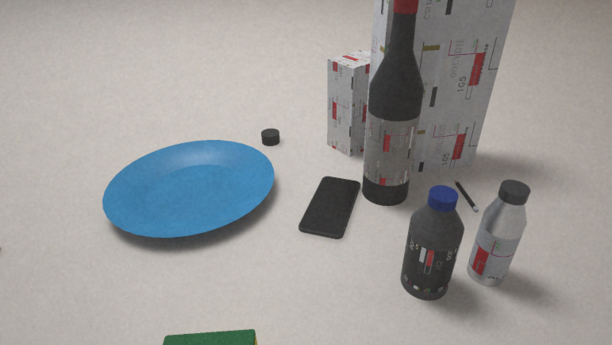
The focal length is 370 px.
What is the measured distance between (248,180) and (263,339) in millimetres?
294

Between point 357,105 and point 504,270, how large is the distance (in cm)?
35.7

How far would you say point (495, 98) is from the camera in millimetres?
929

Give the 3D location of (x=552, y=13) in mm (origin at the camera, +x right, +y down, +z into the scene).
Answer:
(1184, -766, 1737)

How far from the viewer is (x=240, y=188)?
24.98 inches

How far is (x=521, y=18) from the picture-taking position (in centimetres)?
164.9

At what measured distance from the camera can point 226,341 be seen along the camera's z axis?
1.208ft

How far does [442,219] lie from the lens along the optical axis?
387mm

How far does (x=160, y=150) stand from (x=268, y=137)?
0.660ft

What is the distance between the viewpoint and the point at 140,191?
0.631m

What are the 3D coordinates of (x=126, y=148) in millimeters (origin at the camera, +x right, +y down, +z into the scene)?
(-358, -48, 765)

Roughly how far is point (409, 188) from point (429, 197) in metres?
0.240

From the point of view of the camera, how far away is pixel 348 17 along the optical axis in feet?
5.620

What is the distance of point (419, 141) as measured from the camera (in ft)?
2.065

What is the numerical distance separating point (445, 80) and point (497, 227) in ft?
0.863

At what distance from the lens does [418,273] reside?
425 millimetres

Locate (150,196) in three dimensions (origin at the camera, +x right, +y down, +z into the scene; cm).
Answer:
(-25.4, 4.0, 62.4)

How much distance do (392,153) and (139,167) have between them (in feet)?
1.442
